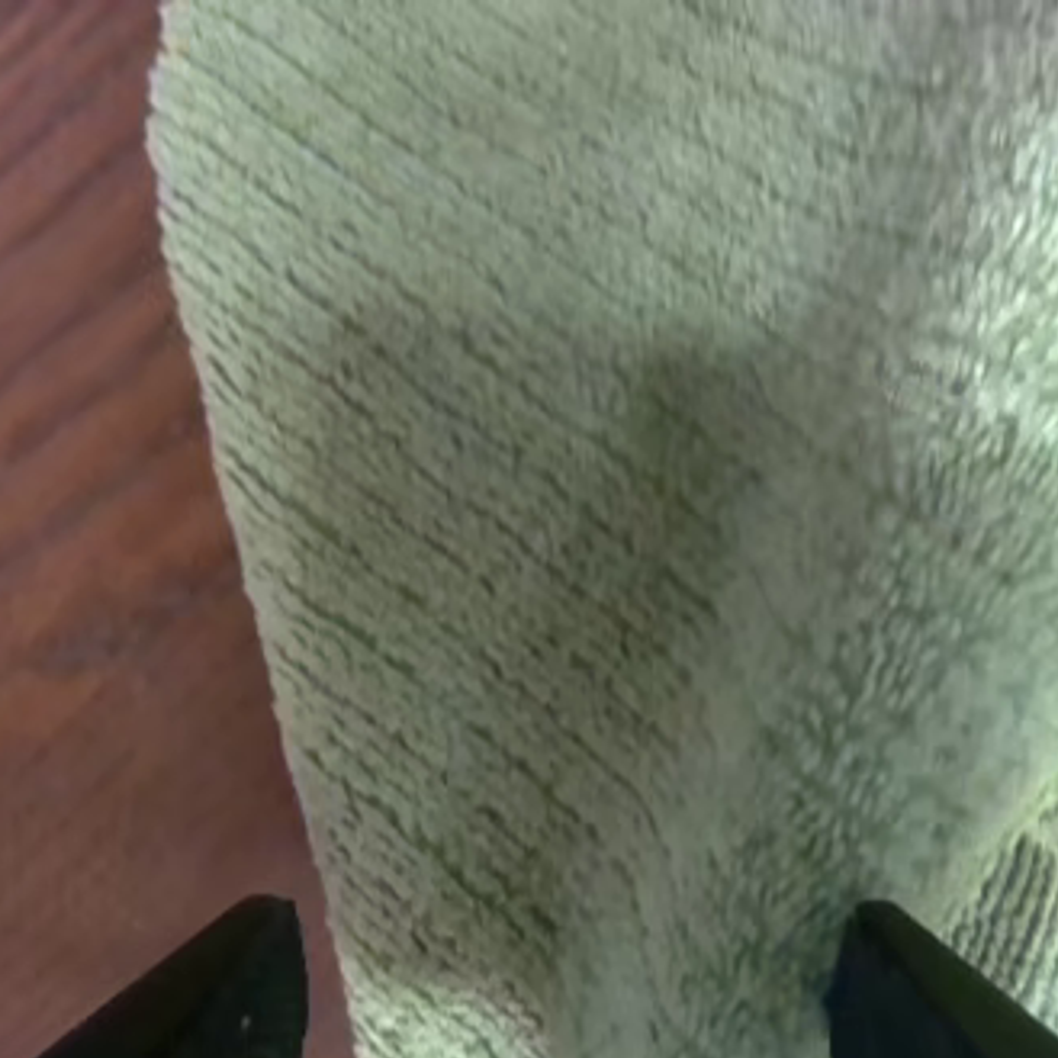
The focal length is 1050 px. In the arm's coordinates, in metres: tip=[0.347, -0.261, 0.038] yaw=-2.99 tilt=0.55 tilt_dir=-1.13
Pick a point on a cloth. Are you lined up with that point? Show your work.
Cloth: pixel (882, 529)
Where the gripper would land: (591, 884)
Offset right in the image ≈ 0.031 m
Offset up in the image ≈ 0.040 m
Image right, in the arm's axes = (cos(yaw), sin(yaw)) = (cos(-2.99), sin(-2.99)) = (-0.989, -0.151)
Image up, in the arm's axes = (-sin(yaw), cos(yaw)) = (0.151, -0.989)
Move = offset right · image right + offset up · image up = 0.031 · (-0.989, -0.151) + 0.040 · (0.151, -0.989) = (-0.025, -0.044) m
Target = tip + move = (0.347, -0.261) + (-0.025, -0.044) = (0.322, -0.305) m
Length of the move = √((-0.025)² + (-0.044)²) = 0.051 m
Lined up (within 0.02 m)? 0.051 ≥ 0.02, so no
